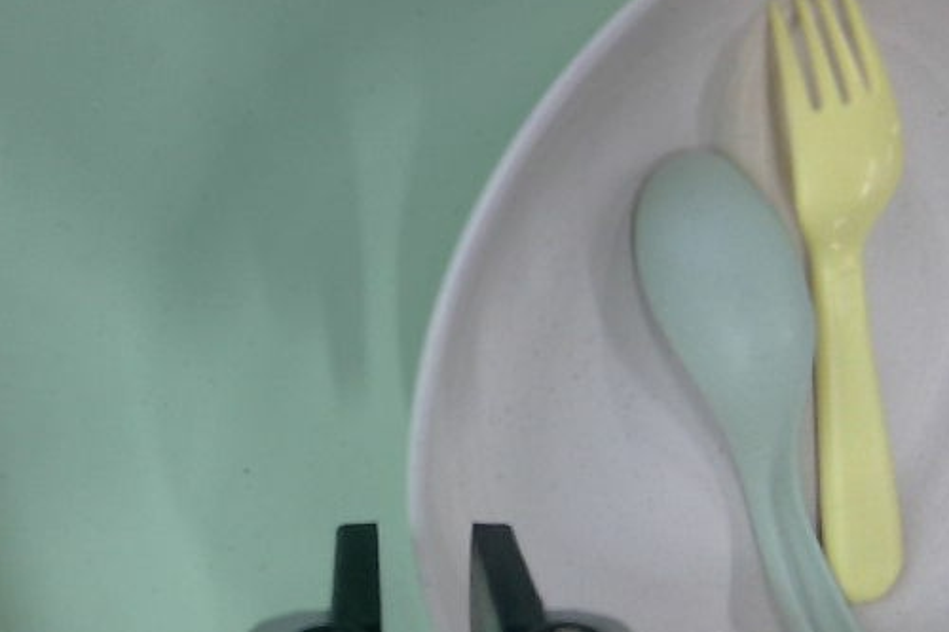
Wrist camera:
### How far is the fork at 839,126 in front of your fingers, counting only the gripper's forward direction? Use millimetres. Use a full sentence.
In the pointing direction, the distance still to close between the jaws and the fork at 839,126 is 54 mm.

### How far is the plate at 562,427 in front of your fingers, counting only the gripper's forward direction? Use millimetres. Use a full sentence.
In the pointing direction, the distance still to close between the jaws and the plate at 562,427 is 57 mm.

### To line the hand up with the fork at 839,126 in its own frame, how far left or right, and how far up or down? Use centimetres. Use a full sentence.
To line the gripper up with the fork at 839,126 in its own frame, it should move 9.1 cm to the right and 8.3 cm up.

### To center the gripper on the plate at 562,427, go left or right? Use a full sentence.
Compared with the jaws, the plate at 562,427 is off to the right.

